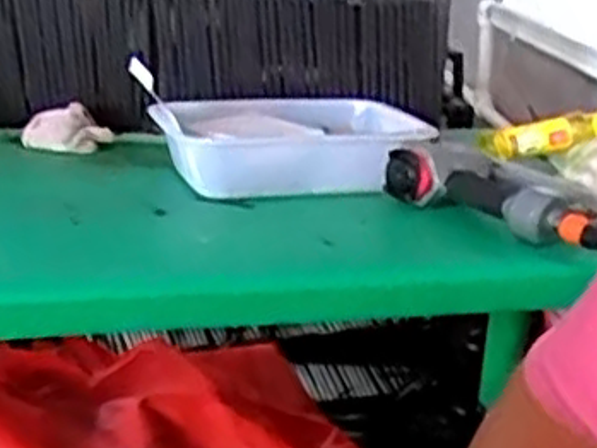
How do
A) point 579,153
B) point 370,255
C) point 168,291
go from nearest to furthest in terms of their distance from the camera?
point 168,291, point 370,255, point 579,153

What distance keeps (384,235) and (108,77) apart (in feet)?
1.796

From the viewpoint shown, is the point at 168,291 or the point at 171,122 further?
the point at 171,122

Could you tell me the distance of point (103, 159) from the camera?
1.181 m

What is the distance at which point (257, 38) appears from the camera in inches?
53.97

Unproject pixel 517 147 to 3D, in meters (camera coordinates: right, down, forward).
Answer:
(0.266, -0.092, 1.238)

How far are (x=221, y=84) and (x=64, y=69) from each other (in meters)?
0.202

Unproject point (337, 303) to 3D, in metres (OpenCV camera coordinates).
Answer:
(0.034, 0.068, 0.868)

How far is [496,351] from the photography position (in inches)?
58.58

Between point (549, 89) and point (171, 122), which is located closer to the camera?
point (171, 122)

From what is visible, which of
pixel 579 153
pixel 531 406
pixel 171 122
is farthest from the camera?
pixel 579 153

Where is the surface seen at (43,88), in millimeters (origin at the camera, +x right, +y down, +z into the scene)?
(-335, -178, 1364)

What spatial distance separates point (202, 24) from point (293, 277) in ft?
1.805

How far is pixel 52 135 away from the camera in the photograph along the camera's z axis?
124.0 cm

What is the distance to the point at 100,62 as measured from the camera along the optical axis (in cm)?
133.3

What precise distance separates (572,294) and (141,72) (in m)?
0.494

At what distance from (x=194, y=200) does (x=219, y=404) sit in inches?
13.22

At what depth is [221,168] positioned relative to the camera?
1.061 meters

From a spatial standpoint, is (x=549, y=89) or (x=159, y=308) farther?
(x=549, y=89)

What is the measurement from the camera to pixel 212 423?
124.4 cm

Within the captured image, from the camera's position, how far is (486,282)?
0.919m

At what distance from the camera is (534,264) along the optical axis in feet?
3.069

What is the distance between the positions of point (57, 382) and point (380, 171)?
0.531 metres
